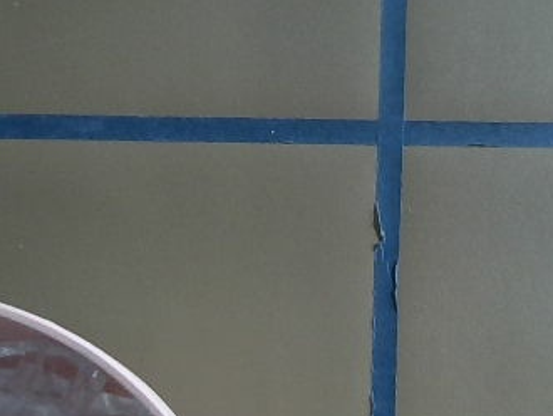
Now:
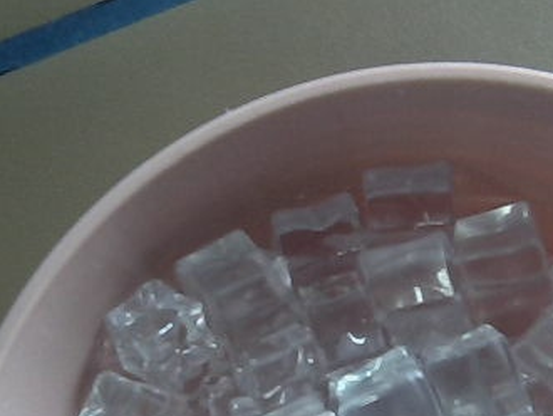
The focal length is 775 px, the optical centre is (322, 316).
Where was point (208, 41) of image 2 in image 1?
[25, 174]
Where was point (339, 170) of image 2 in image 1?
[6, 331]
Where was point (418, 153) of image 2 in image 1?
[60, 343]
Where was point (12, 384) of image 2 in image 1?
out of view
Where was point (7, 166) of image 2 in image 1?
out of view
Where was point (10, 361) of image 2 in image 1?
out of view
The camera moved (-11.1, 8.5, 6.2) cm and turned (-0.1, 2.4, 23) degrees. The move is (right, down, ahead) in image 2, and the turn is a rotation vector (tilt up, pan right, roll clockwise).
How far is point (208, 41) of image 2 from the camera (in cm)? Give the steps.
In image 1: (25, 174)
Lens distortion: small
With the camera's turn undone = (25, 174) rotated by (0.1, -2.4, -23) degrees = (-45, 306)
Parallax in y = 306 − 41 = 265 px
Pixels from centre = 306 − 316 = -10 px
Depth = (focal length × move down − pixels from centre × move ahead) / parallax = (775 × 8.5 − (-10) × 6.2) / 265 = (6587.5 − (-62)) / 265 = 6649.5 / 265 = 25.1 cm
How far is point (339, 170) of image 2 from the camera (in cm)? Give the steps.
In image 1: (6, 331)
Lens distortion: small
With the camera's turn undone = (6, 331) rotated by (0.1, -2.4, -23) degrees = (0, 461)
Parallax in x = 0 − 339 = -339 px
Pixels from centre = 0 − 322 = -322 px
Depth = (focal length × move right − pixels from centre × move ahead) / parallax = (775 × (-11.1) − (-322) × 6.2) / (-339) = (-8602.5 − (-1996.4)) / (-339) = -6606.1 / (-339) = 19.5 cm
